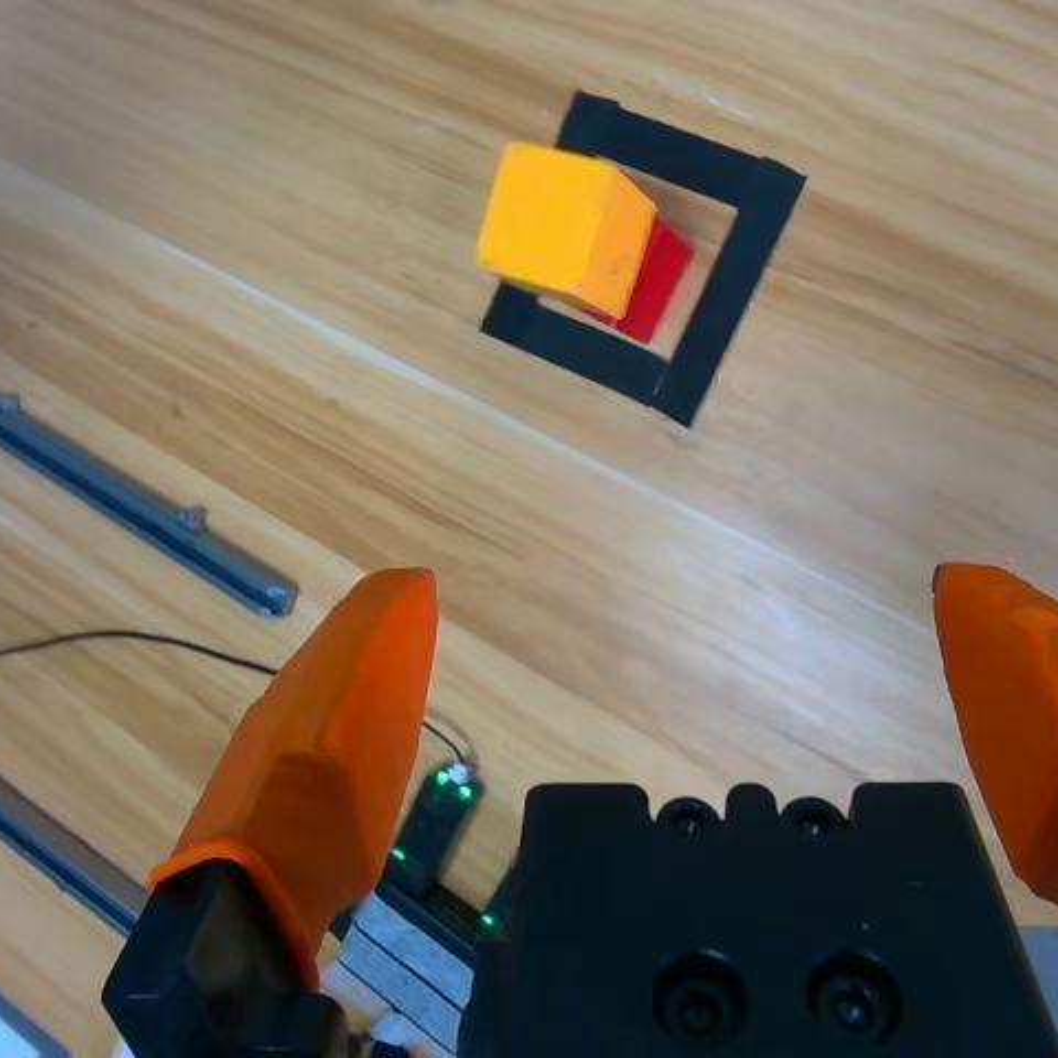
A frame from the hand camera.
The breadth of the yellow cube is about 2.1 in.
